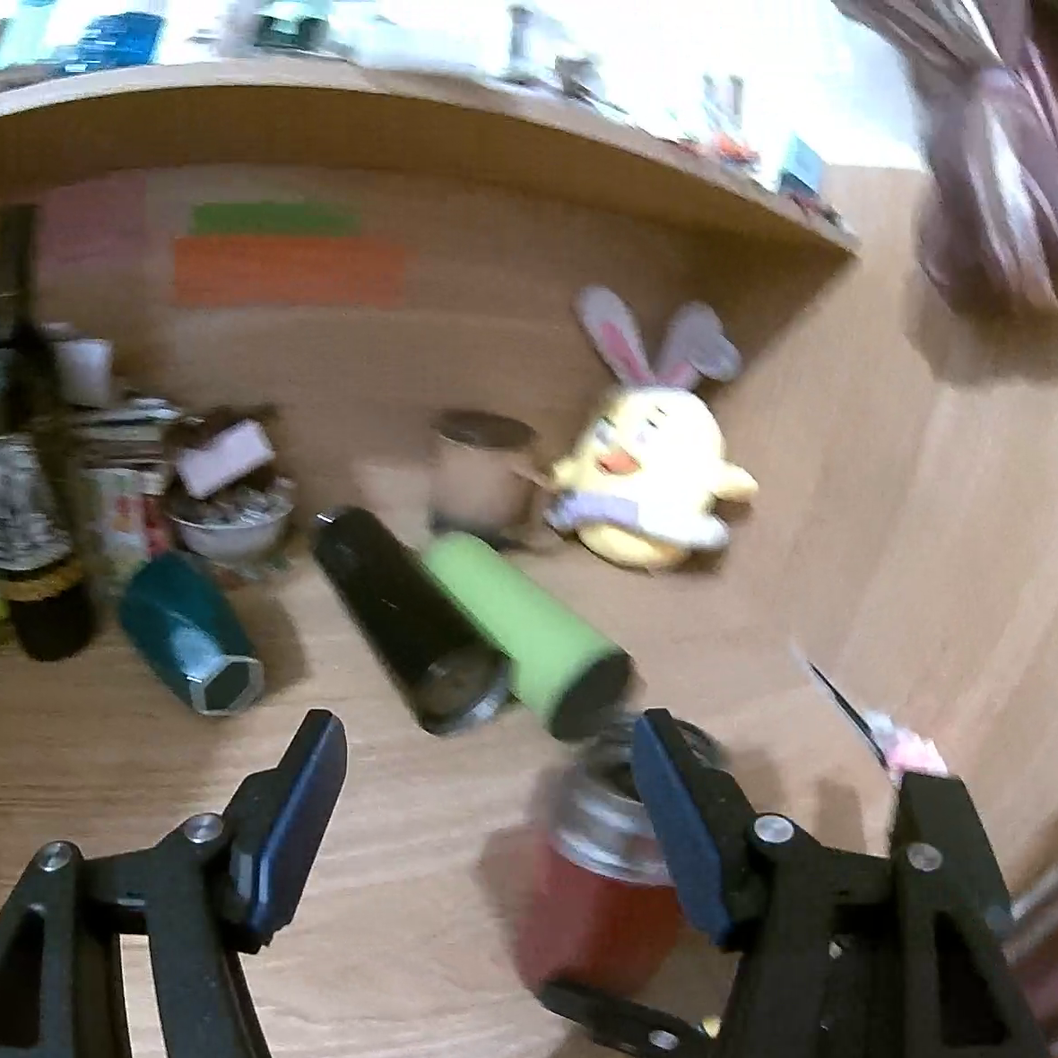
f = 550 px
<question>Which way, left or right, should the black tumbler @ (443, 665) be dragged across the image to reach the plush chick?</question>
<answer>Right</answer>
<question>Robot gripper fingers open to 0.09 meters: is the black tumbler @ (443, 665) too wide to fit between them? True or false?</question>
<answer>False</answer>
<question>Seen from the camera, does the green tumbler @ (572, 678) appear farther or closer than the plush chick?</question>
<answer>Closer</answer>
